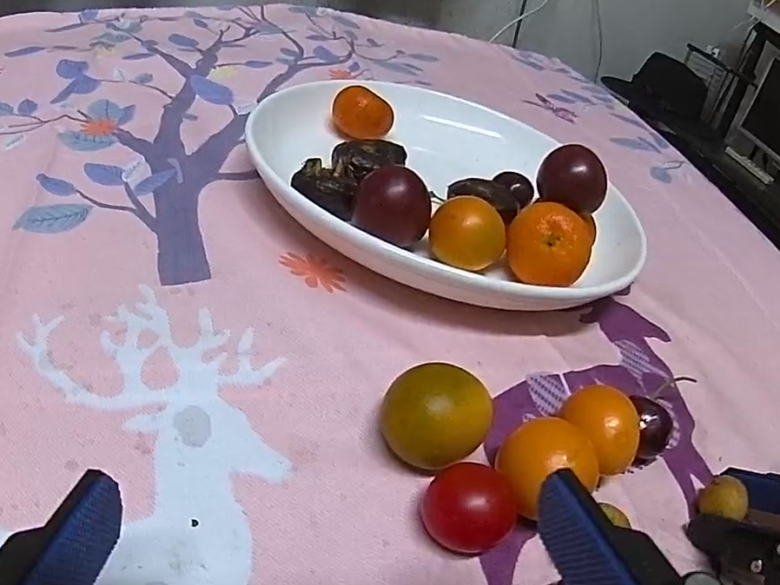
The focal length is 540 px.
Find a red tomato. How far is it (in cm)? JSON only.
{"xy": [468, 507], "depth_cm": 15.7}
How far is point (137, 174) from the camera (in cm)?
29.2
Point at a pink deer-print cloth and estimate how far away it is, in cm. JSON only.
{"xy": [180, 298], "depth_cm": 22.7}
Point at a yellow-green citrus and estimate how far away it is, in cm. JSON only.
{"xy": [436, 416], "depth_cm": 17.3}
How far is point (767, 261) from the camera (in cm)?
37.8
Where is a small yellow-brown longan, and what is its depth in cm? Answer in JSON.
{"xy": [724, 498], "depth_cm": 17.6}
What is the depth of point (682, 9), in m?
1.06
